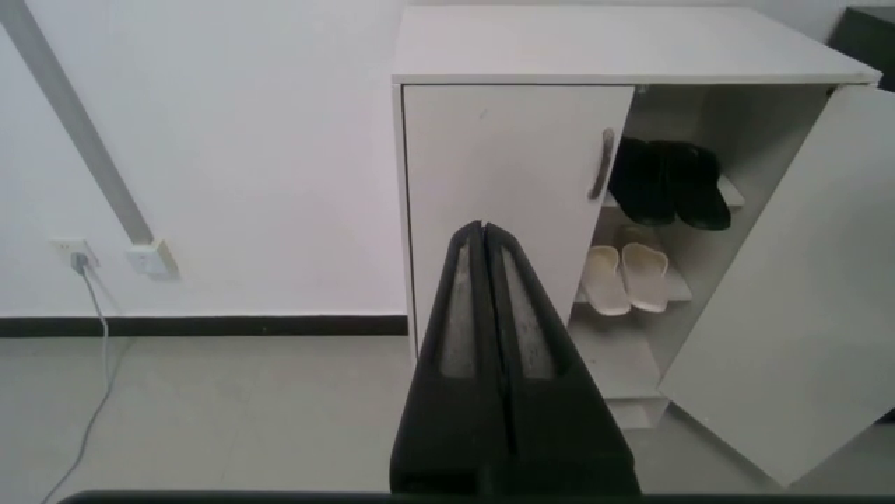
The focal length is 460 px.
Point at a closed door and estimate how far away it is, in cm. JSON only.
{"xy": [504, 196], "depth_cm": 52.5}
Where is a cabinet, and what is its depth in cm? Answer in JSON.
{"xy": [628, 42], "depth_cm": 50.2}
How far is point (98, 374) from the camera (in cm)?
103.1
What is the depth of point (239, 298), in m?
1.019
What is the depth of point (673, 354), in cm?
82.3
